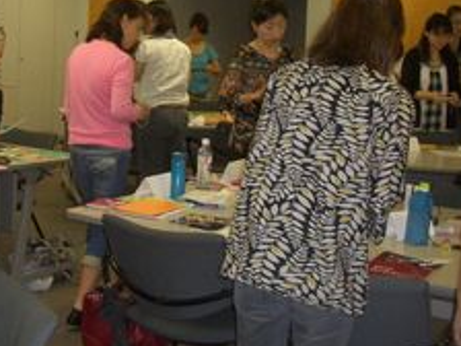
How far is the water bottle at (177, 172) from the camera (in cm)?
359.0
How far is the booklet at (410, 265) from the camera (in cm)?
262.0
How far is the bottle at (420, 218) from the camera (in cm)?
283.7
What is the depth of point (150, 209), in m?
3.164
